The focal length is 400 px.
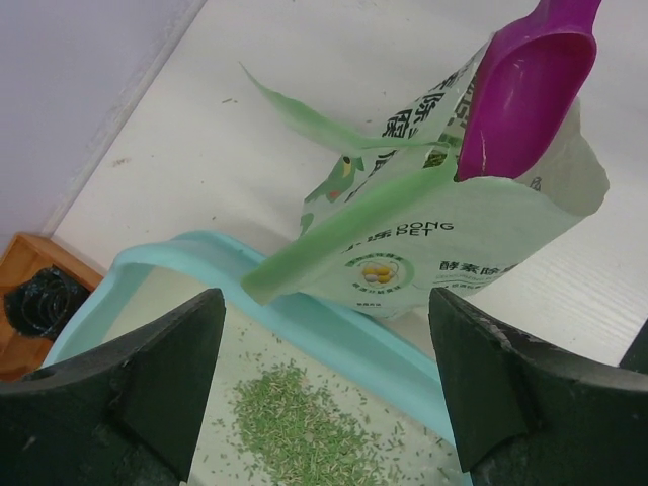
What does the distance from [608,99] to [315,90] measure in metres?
0.339

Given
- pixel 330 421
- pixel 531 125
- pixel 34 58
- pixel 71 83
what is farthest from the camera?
pixel 71 83

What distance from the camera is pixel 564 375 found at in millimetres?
68

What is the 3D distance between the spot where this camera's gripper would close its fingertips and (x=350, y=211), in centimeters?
3.8

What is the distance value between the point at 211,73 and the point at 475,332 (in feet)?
1.916

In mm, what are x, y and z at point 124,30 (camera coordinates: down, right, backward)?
(-289, -282, -534)

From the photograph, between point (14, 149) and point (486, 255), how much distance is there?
57.7cm

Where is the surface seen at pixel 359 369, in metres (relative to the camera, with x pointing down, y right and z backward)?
(0.095, 0.022, -0.297)

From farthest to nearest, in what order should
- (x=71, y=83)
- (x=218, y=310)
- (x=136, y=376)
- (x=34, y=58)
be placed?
1. (x=71, y=83)
2. (x=34, y=58)
3. (x=218, y=310)
4. (x=136, y=376)

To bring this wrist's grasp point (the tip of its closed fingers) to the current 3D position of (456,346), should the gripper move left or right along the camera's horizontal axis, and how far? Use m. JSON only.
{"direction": "right", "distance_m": 0.039}

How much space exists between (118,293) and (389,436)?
1.025 ft

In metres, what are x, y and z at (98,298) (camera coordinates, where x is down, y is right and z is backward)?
(0.052, -0.214, -0.363)

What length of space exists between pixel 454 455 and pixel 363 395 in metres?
0.106

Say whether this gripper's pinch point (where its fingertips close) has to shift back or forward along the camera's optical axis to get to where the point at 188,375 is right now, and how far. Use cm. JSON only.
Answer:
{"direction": "back", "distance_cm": 4.0}

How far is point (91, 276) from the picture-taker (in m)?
0.530

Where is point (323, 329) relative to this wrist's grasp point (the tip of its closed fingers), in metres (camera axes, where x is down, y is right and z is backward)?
(0.051, -0.003, -0.168)

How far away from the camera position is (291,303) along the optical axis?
337 millimetres

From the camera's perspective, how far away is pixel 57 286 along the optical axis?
0.506 meters

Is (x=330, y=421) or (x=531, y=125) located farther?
(x=330, y=421)

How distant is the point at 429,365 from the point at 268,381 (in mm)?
215

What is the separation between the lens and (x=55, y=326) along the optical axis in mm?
474

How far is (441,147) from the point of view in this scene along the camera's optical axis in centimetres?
20.8

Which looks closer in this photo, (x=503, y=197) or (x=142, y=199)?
(x=503, y=197)

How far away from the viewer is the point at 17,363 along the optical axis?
541 millimetres

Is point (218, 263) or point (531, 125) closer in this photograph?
point (531, 125)

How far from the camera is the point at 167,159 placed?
56.6 centimetres

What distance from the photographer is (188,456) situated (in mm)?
110
